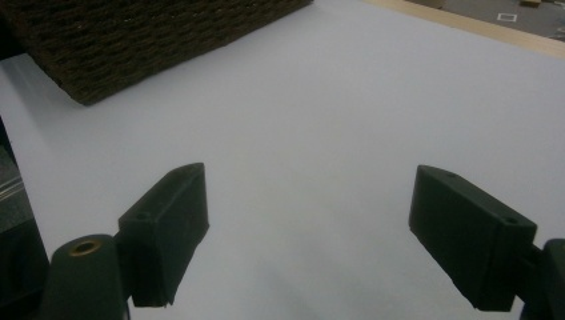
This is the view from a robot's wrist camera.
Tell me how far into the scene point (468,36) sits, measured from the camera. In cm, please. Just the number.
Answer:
36.9
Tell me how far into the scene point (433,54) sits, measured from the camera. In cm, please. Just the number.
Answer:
34.7
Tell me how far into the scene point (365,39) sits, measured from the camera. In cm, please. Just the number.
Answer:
38.1
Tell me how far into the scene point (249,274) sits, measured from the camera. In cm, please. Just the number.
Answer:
18.6
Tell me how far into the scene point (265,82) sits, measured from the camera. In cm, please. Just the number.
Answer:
32.9
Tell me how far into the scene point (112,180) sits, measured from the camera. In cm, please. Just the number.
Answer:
24.6
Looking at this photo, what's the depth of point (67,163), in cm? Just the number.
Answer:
26.2
